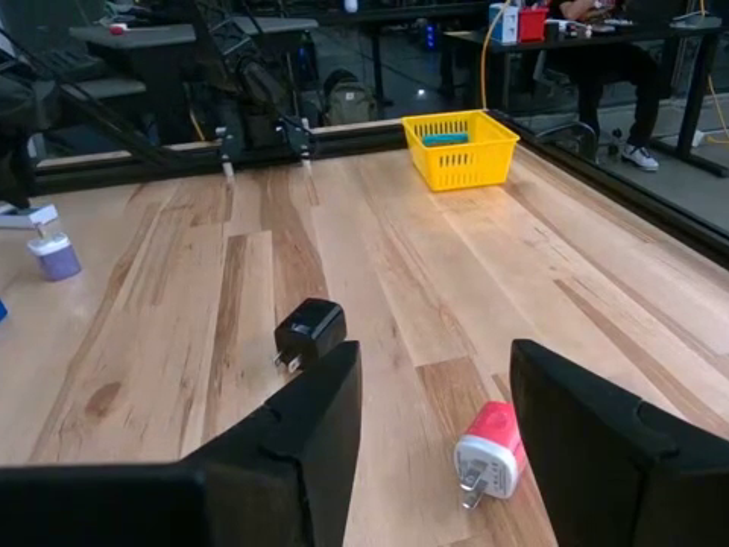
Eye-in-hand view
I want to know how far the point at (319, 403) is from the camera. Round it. It's about 7 cm away.
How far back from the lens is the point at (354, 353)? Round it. Somewhere near 10 cm.
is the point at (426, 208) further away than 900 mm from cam no
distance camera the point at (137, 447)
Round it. Looks like 29 cm.
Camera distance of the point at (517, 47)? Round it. 265 cm, roughly.
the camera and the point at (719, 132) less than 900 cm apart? yes
